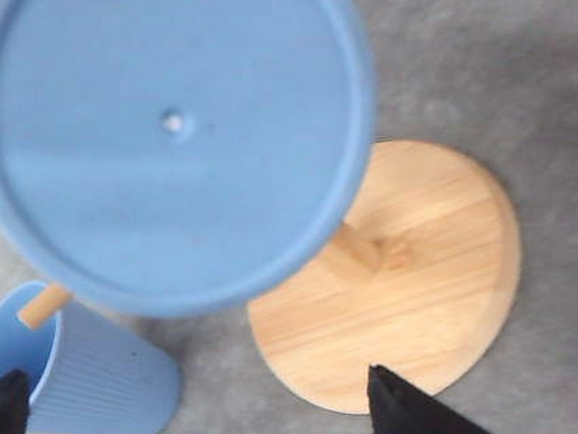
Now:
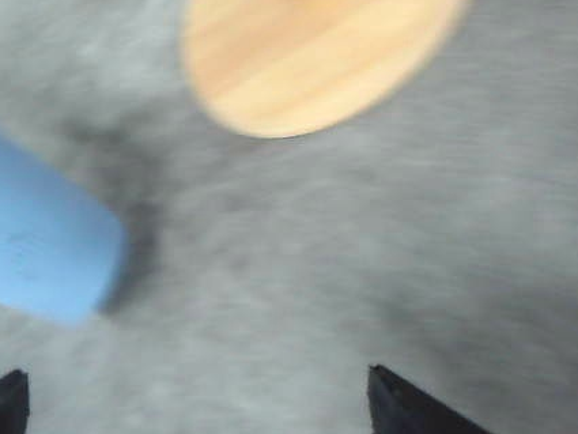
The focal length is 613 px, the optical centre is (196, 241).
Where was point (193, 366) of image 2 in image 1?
out of view
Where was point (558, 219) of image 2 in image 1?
out of view
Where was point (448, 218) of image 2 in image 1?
out of view
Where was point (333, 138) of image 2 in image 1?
hidden
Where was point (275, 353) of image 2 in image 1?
out of view
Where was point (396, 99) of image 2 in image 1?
hidden
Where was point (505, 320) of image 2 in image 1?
out of view
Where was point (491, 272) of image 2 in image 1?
out of view
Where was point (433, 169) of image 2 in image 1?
out of view
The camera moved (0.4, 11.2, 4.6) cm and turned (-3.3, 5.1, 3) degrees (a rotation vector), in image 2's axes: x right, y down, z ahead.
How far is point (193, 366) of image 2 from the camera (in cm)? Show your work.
In image 1: out of view, so can't triangulate
Depth ≈ 27.0 cm
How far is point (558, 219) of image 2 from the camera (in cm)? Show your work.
In image 1: out of view, so can't triangulate
Depth ≈ 19.9 cm
